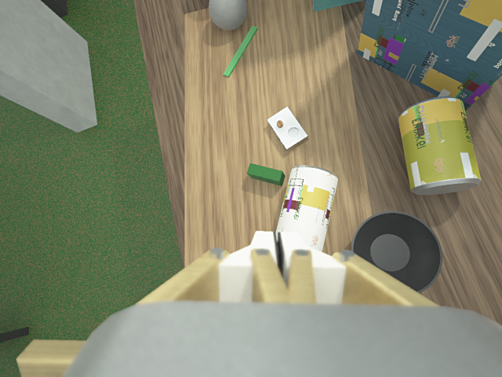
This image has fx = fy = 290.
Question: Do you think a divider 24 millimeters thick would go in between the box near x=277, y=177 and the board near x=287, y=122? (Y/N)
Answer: Y

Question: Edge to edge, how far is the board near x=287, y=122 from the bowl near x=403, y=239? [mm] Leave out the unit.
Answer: 150

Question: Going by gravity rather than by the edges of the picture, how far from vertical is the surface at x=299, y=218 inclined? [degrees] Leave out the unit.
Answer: 85

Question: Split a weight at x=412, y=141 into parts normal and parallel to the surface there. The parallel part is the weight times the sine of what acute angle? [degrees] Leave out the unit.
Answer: 62

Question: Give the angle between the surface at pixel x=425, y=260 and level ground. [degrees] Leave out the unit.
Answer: 50

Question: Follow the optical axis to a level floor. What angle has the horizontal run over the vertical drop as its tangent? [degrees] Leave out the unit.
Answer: 19

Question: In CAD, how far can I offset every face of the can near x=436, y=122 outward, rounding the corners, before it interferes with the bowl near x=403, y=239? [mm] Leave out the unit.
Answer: 30

